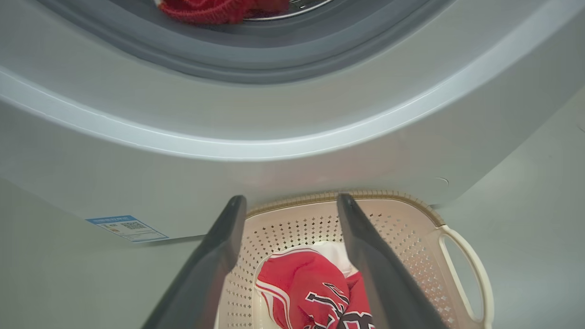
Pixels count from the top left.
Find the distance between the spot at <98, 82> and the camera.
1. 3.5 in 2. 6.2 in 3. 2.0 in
2
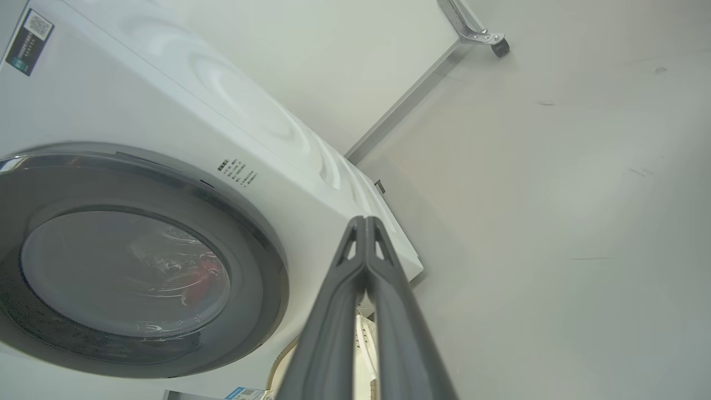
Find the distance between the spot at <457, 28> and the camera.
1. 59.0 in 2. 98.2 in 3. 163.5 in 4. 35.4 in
4
